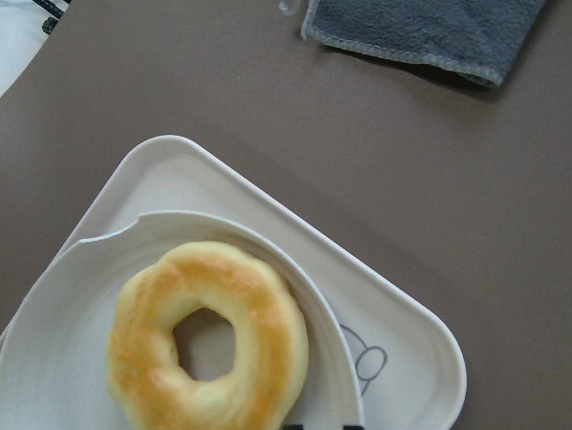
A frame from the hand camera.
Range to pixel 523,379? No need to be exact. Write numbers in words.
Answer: Twenty centimetres.
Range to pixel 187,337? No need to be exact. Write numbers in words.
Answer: Twenty-three centimetres.
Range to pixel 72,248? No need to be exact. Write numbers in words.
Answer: Twenty-four centimetres.
